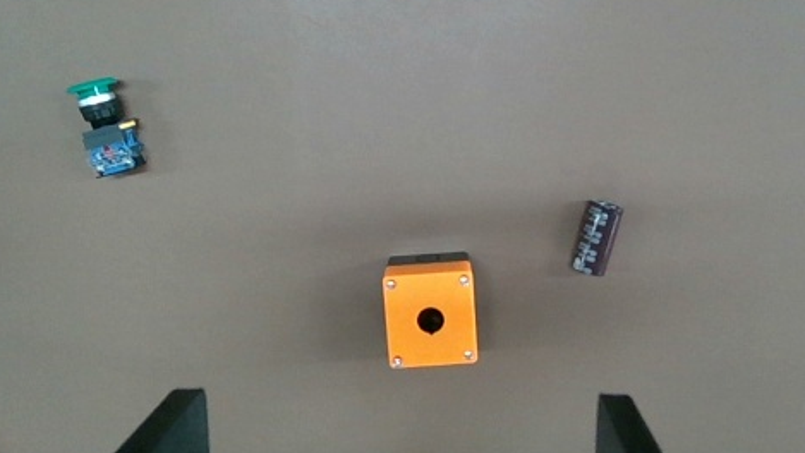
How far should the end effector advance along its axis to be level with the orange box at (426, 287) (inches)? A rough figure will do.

14 in

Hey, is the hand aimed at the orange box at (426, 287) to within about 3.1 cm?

no

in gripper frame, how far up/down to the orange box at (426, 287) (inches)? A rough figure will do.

3 in down

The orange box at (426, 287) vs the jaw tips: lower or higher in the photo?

higher

